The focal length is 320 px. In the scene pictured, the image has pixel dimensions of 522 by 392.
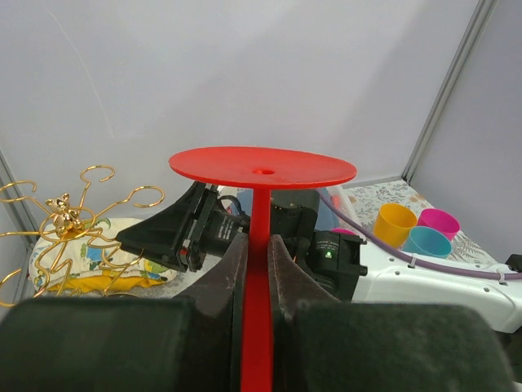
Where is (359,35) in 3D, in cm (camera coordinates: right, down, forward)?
(23.8, -40.3, 76.9)

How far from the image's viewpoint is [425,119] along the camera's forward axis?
3.383 ft

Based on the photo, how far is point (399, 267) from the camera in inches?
13.90

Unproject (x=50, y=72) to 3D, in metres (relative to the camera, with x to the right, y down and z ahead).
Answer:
(-0.401, -0.242, 0.593)

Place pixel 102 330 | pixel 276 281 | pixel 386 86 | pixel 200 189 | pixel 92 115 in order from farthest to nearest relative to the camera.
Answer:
pixel 386 86
pixel 92 115
pixel 200 189
pixel 276 281
pixel 102 330

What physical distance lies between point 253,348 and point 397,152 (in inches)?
43.31

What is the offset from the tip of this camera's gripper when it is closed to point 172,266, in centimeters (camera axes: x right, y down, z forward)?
(-10.5, 6.0, 23.3)

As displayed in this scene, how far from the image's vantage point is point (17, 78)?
58.0 cm

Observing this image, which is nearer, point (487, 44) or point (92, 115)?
point (92, 115)

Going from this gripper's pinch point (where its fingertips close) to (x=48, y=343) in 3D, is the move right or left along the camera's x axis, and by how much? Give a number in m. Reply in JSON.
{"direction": "left", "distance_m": 0.018}

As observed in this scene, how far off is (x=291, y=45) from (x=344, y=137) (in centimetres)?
34.0

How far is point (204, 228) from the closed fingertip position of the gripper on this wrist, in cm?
22.2

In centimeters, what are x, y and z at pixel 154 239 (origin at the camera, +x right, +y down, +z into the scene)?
(-12.6, 4.5, 36.7)

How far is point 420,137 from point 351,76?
0.41 metres

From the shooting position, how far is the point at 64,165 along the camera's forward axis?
0.71 m

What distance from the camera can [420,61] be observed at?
0.88 metres

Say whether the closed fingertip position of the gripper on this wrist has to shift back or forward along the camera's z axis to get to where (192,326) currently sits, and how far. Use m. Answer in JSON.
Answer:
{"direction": "back", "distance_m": 0.112}

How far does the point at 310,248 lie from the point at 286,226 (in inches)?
2.15

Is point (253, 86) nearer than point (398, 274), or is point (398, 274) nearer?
point (398, 274)

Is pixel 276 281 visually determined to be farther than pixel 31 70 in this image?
No

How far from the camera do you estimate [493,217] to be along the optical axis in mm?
898

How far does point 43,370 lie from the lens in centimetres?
3.0

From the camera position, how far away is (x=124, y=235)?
37.3 centimetres

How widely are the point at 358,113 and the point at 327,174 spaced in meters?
0.86

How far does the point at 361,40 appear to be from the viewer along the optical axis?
0.78 m

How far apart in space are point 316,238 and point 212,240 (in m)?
0.12

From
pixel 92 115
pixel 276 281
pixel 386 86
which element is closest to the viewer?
pixel 276 281
